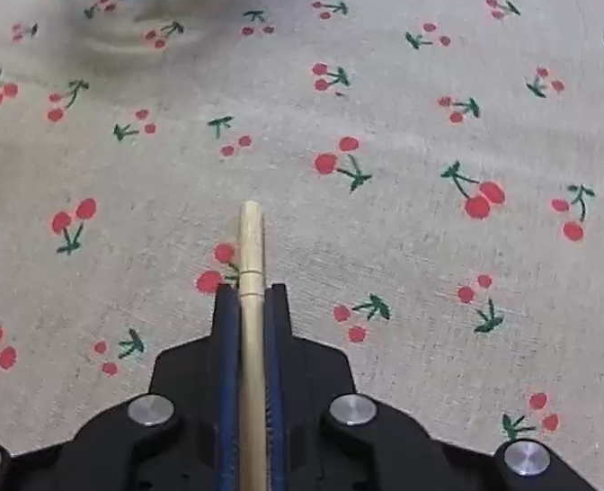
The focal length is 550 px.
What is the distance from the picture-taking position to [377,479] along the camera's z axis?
0.226 ft

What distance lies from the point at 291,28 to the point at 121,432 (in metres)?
0.14

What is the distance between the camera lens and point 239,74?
165mm

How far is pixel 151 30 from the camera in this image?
176mm

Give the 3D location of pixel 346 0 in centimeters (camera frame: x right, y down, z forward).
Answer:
(1.6, -8.3, 17.7)

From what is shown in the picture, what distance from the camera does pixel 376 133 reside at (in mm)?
155

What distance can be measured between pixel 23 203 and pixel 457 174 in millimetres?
125

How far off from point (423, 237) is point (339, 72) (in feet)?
0.20

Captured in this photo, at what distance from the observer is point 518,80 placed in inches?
6.23

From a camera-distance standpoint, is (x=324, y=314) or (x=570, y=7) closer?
(x=324, y=314)

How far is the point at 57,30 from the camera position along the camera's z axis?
17.9 centimetres

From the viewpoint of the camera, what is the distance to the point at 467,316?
0.430 feet

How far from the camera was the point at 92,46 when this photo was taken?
0.573 ft

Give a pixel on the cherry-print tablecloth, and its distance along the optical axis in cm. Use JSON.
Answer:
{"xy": [518, 68], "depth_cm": 16.0}

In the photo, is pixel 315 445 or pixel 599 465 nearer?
pixel 315 445

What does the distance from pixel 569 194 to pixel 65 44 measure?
0.570 feet

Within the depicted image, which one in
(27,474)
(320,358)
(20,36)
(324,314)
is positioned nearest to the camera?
(27,474)

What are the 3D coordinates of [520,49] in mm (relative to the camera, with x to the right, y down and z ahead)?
(73, -61, 163)
